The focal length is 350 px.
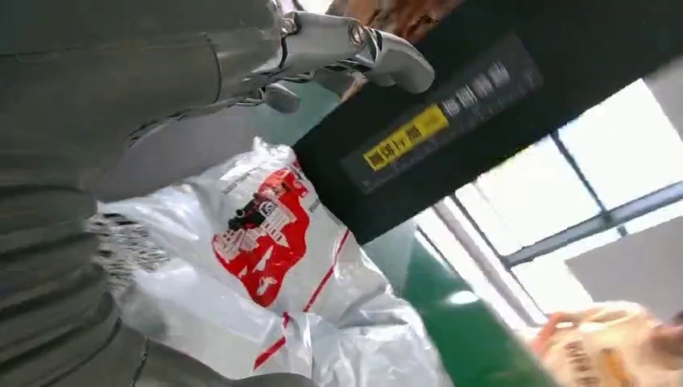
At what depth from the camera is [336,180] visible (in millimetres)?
444

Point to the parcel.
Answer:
(265, 242)

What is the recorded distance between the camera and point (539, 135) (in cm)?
34.4
